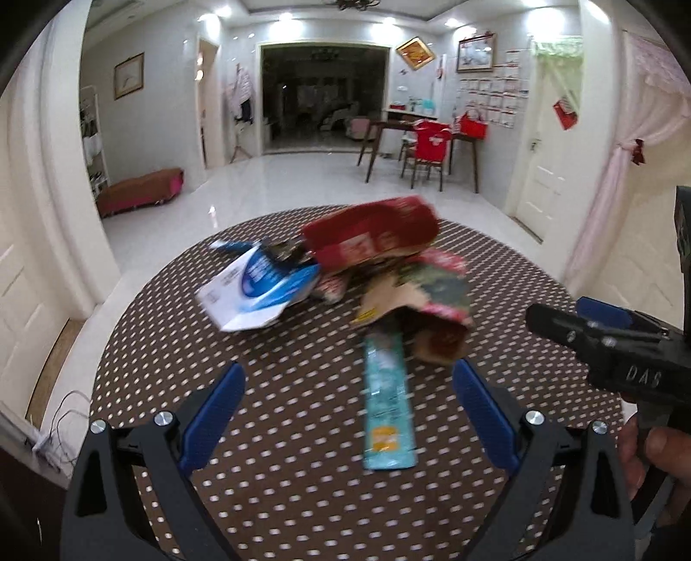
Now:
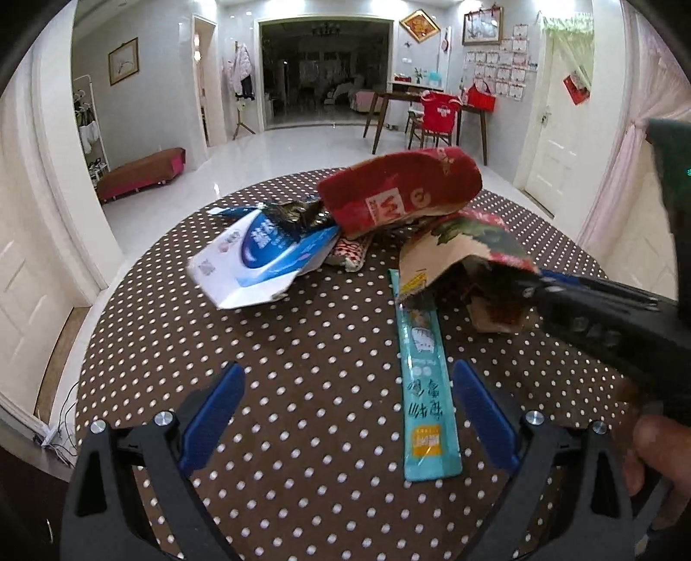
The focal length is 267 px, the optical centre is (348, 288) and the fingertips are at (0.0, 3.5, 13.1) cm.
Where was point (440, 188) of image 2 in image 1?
[405, 233]
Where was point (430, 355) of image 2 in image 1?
[390, 372]
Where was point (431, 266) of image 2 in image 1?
[379, 307]
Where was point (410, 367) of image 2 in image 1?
[373, 381]
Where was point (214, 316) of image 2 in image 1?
[217, 336]
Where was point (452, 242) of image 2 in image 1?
[400, 289]
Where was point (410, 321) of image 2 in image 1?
[376, 344]
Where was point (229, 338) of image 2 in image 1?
[230, 354]
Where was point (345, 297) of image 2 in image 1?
[326, 324]
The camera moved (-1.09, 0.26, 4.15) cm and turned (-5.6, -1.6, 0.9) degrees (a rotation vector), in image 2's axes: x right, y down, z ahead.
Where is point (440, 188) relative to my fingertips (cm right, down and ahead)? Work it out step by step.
In image 1: (405, 233)
Lens distortion: too large to triangulate
Estimated depth ≈ 16.7 cm
Right of the camera ≈ 6.3 cm
Down from the camera ≈ -6.9 cm
From the fingertips = (right, down, depth) − fingertips = (6.3, -6.9, 16.7) − (0.0, 3.5, 13.1) = (6.3, -10.4, 3.6) cm
Would closing now pinch that exact spot? no
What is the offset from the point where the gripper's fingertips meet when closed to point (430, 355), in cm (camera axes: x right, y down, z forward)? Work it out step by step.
In image 1: (390, 372)
Lens distortion: too large to triangulate
Estimated depth ≈ 14.9 cm
Right of the camera ≈ 4.8 cm
Down from the camera ≈ 3.9 cm
From the fingertips = (right, down, depth) − fingertips = (4.8, 3.9, 14.9) − (0.0, 3.5, 13.1) = (4.8, 0.4, 1.8) cm
Would closing now pinch that exact spot? no
